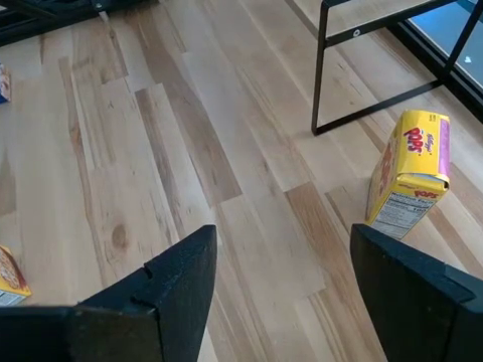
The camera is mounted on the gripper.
How much does the wrist need to advance for the fingertips to be even with the yellow cereal box seen at column 410, row 179? 144 mm
From the jaws, how far left or right is the yellow cereal box seen at column 410, row 179? right 109 mm
